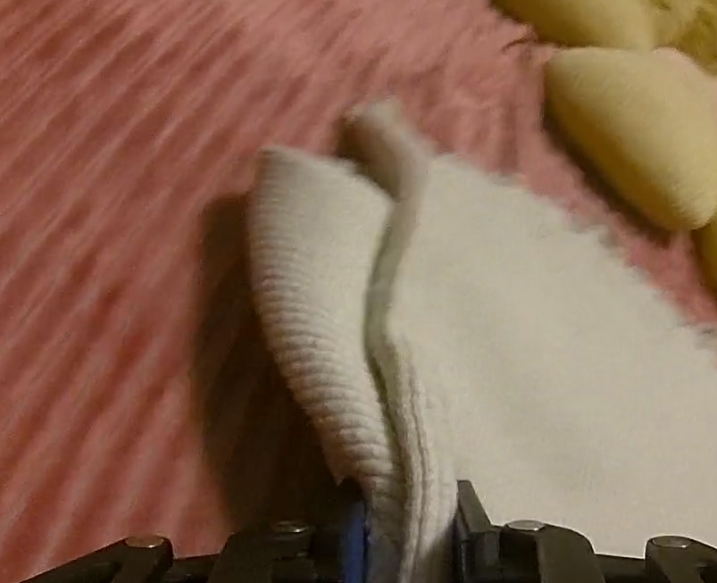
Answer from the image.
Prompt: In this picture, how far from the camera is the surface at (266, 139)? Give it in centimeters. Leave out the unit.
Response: 25.0

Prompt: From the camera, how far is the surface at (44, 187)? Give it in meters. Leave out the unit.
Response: 0.187

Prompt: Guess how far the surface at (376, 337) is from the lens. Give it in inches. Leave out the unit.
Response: 6.3

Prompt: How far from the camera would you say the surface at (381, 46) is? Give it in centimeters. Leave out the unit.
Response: 33.0

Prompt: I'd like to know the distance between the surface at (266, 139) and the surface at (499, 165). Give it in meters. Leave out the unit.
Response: 0.133

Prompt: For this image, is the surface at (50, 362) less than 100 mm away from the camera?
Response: nope

